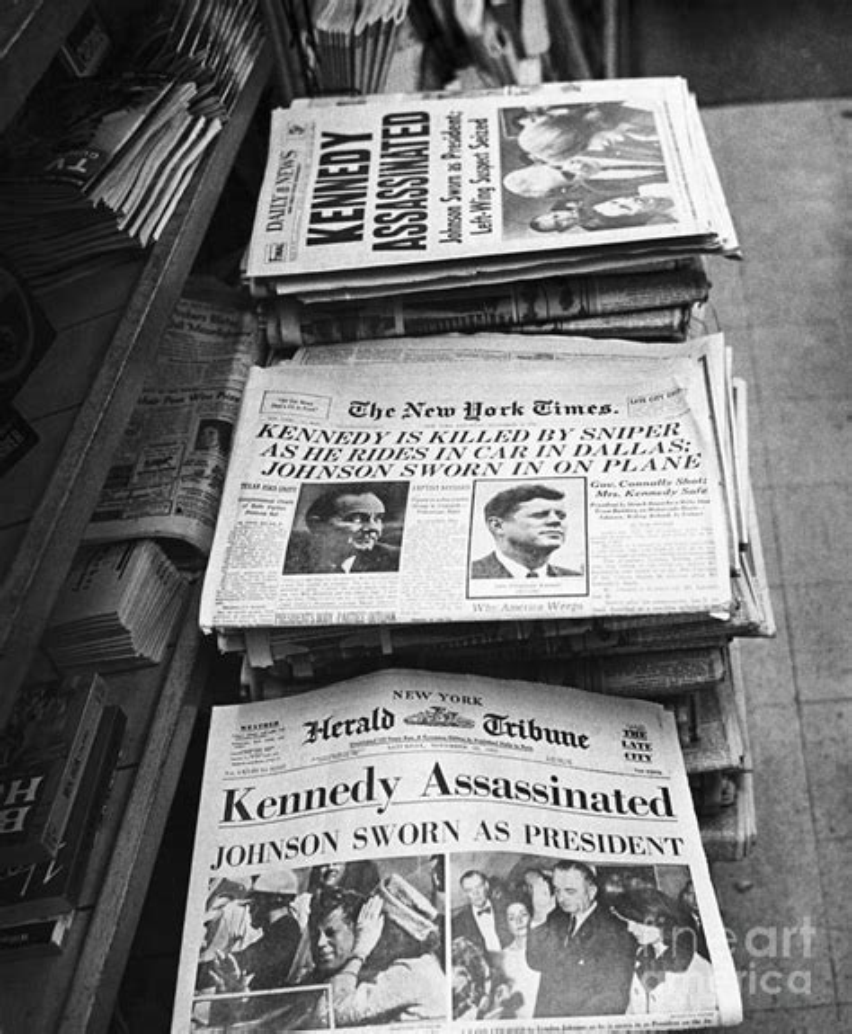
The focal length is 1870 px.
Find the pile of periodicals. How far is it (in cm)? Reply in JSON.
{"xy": [493, 518], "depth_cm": 137.8}
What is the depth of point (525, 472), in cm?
141.6
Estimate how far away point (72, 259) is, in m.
1.445
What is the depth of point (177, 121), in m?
1.510
